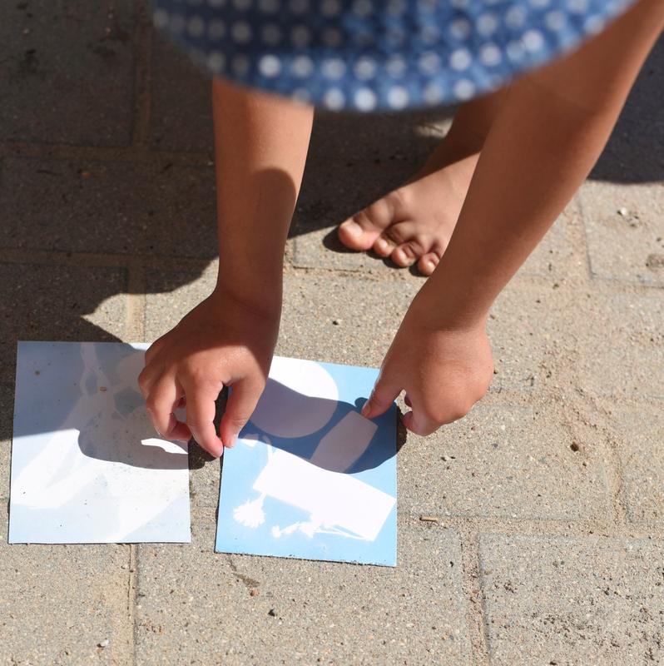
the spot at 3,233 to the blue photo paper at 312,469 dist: 9.8 inches
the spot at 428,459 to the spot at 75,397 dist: 8.4 inches
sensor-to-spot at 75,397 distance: 29.1 inches
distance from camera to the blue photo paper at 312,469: 28.9 inches
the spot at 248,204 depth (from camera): 27.1 inches
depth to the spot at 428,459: 29.3 inches
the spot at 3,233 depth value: 31.1 inches
